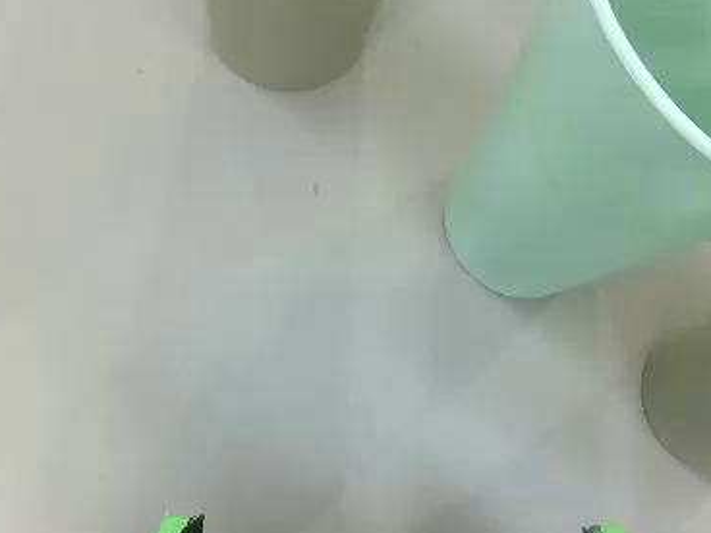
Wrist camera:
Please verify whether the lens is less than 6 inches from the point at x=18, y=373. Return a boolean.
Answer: false
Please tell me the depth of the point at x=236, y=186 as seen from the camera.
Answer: 10.8 inches
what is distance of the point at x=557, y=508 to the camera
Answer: 10.2 inches
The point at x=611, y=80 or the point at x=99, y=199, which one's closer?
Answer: the point at x=611, y=80
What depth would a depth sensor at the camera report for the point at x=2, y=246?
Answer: 10.1 inches
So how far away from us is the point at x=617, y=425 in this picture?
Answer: 10.7 inches
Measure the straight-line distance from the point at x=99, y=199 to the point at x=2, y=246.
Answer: 1.8 inches
